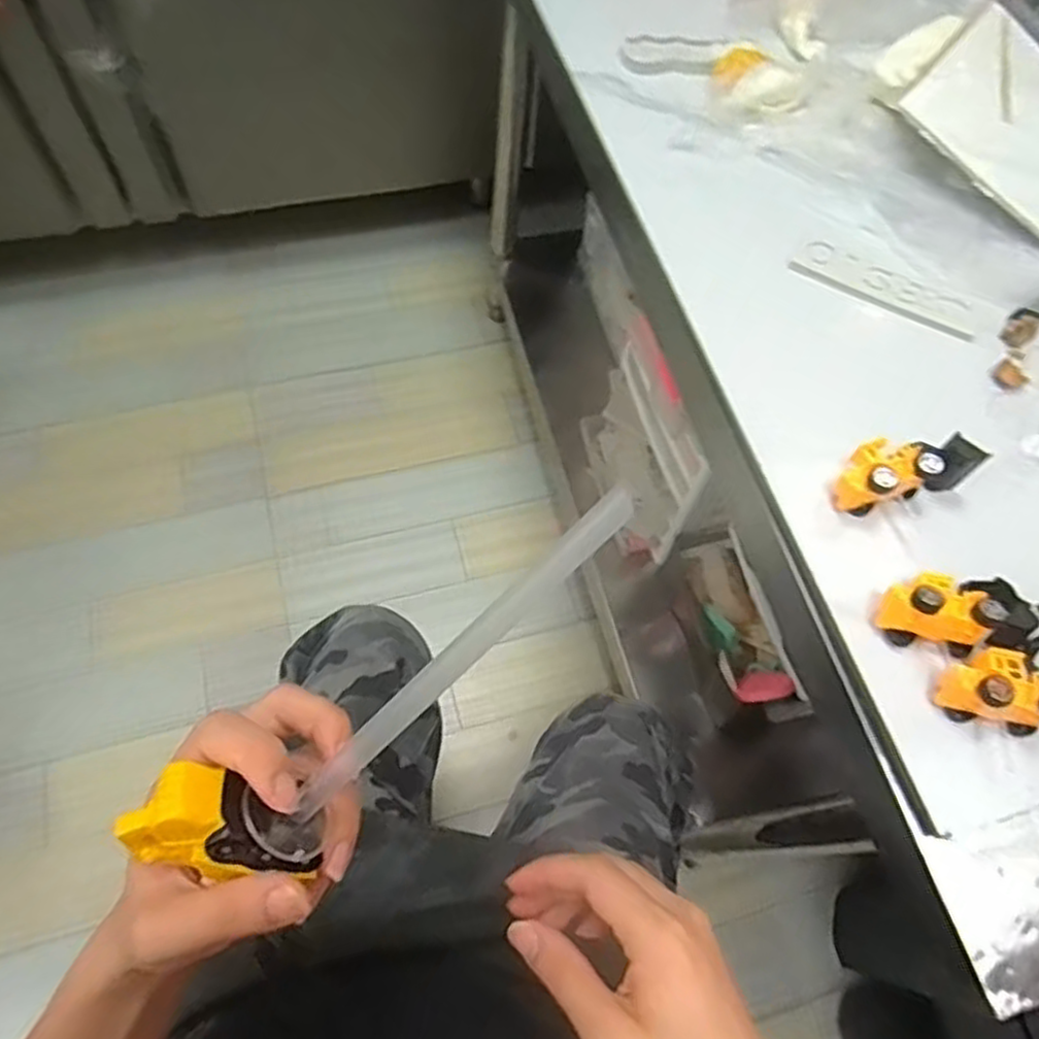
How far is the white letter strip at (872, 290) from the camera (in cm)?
51.7
